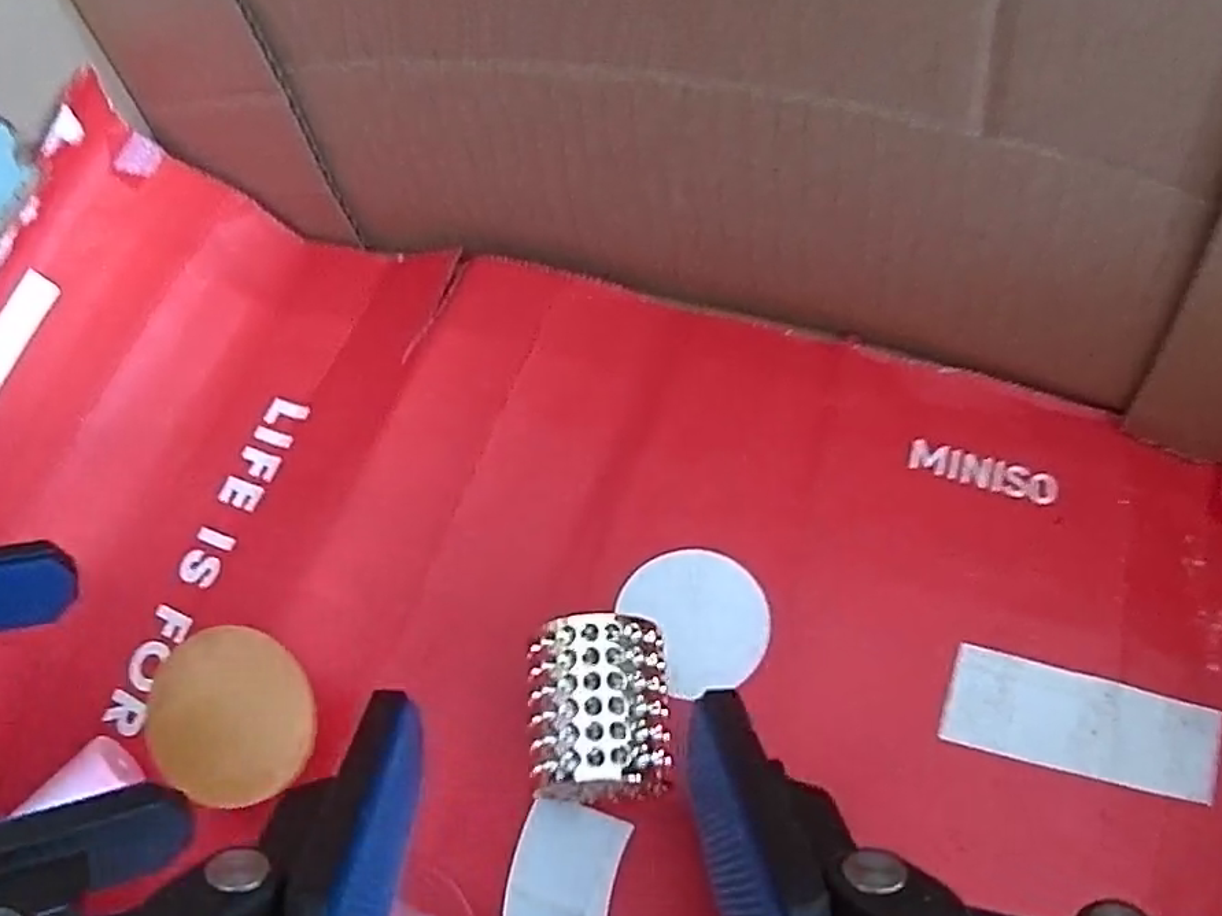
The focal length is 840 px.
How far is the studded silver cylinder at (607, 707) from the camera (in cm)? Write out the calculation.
Physical size ≈ 2.6 cm
Endpoints: (528, 711), (670, 705)
Size in the image = √((670 − 528)² + (711 − 705)²) = 142 px
Distance from the camera = focal length × physical size / size in the image = 840 × 2.6 / 142 = 15.4 cm
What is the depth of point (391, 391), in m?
0.206
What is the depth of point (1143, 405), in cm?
15.3
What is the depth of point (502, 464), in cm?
19.1
